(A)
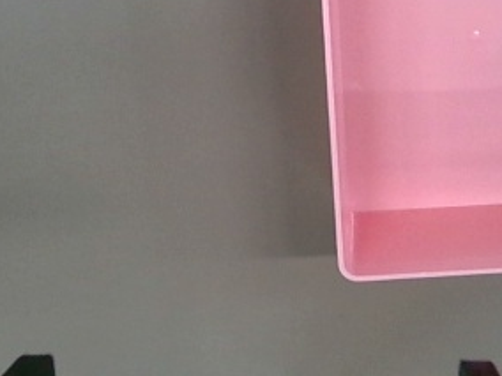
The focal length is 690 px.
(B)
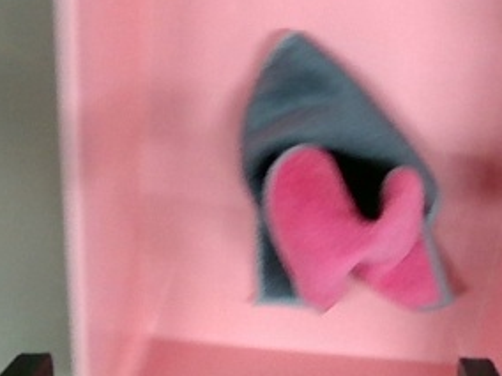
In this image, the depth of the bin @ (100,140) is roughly 327 mm.
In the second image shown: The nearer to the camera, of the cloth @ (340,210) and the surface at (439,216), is the cloth @ (340,210).
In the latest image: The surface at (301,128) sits 348 mm from the camera.
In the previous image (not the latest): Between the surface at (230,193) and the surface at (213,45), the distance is 132 mm.
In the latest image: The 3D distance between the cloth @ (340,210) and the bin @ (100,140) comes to 118 mm.
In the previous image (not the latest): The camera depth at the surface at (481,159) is 574 mm.
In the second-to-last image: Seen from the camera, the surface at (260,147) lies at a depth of 588 mm.
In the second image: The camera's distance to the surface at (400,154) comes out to 362 mm.
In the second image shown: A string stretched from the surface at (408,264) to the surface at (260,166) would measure 116 mm.
